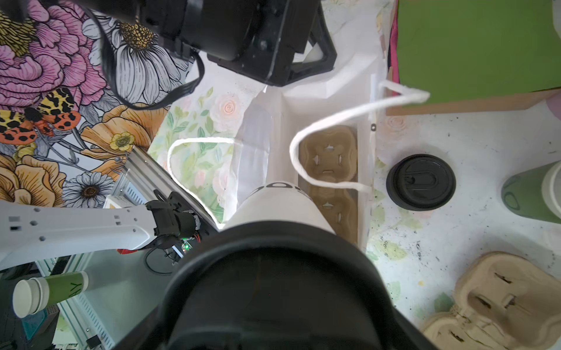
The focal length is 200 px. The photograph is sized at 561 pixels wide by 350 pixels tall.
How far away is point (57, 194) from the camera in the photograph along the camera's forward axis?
0.501 meters

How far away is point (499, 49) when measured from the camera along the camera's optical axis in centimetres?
31.8

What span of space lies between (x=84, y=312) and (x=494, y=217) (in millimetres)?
1065

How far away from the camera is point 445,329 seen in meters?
0.284

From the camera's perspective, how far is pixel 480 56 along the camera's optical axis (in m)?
0.324

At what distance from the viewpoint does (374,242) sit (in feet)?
1.230

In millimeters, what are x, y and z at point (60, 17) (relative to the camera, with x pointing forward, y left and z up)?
(375, 414, 279)

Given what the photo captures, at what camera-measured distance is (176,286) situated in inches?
2.65

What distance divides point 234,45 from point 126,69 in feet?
1.791

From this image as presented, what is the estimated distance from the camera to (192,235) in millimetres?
444

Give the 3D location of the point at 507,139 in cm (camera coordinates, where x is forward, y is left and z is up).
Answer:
(33.9, -37.3, 5.5)

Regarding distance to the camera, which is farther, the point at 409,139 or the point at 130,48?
the point at 130,48

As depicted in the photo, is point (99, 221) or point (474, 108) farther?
point (474, 108)

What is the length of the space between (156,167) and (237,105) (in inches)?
11.63

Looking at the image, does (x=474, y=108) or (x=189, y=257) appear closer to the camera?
(x=189, y=257)

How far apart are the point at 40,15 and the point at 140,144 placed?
1.039ft

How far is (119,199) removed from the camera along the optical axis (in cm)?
55.6

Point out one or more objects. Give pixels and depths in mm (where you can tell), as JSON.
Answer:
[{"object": "black sip lid", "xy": [421, 182], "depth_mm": 321}, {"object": "pulp cup carrier", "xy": [327, 154]}]
